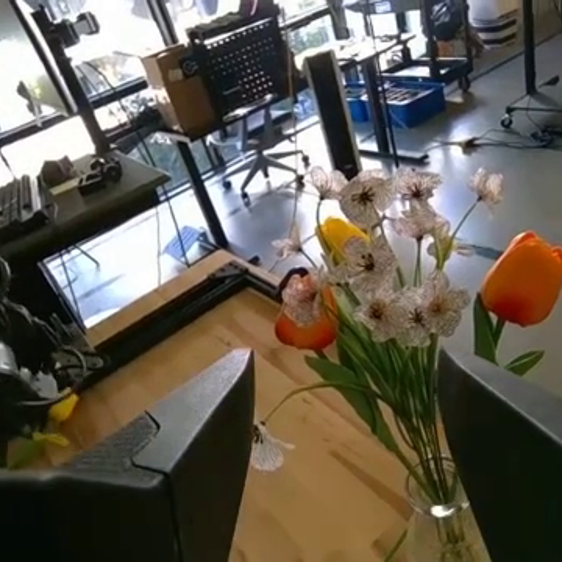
### What about the red-orange tulip at x=525, y=278, within 70 mm of the jaw tips? Reply YES or NO.
NO.

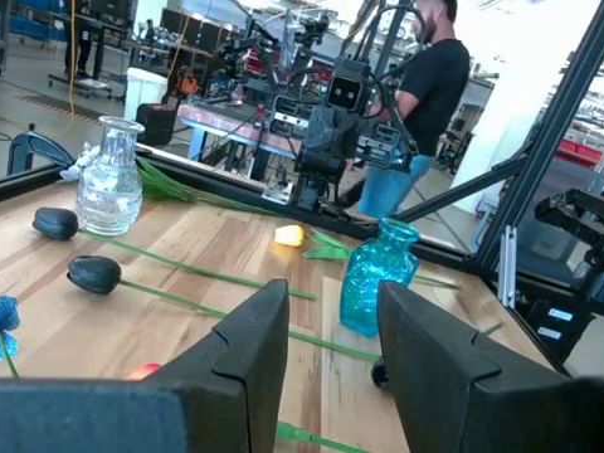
### What about the green flower stem at x=0, y=339, within 500 mm of the jaw tips? Reply YES or NO.
YES.

